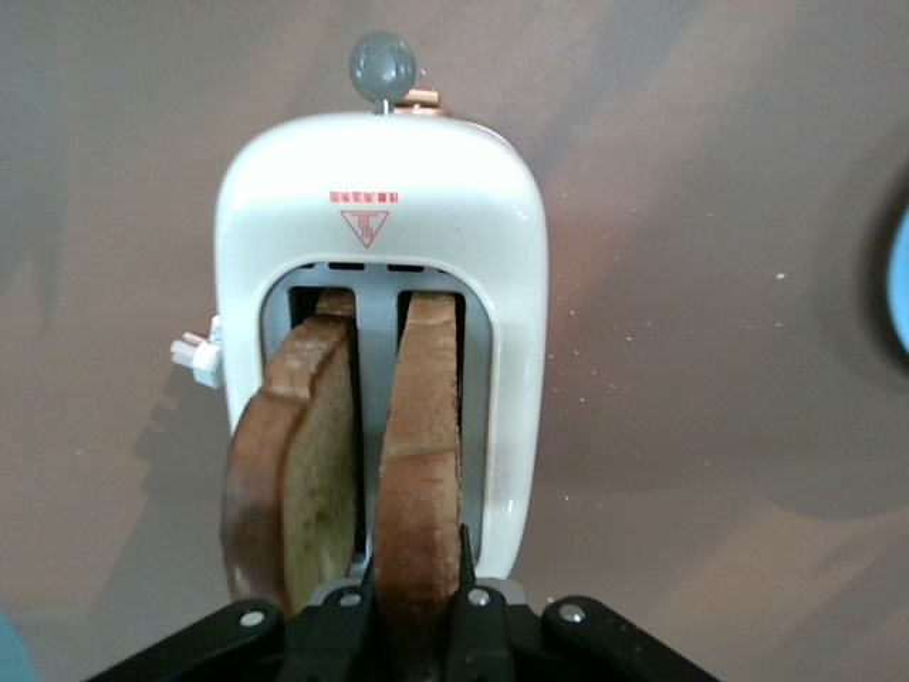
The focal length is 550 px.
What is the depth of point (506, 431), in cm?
22.1
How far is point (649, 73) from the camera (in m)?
0.320
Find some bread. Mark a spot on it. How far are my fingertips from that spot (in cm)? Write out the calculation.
Where the fingertips would meet: pixel (424, 555), depth ≈ 16.4 cm
Bread: pixel (289, 505), depth ≈ 15.9 cm
Forward = object depth - fingertip depth = 15.9 - 16.4 = -0.5 cm
Right of the fingertips ≈ -3.9 cm
Down from the fingertips ≈ -1.6 cm
Distance = √(forward² + right² + down²) = √((-0.5)² + (-3.9)² + (-1.6)²) = 4.2 cm
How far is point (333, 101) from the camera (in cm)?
33.2
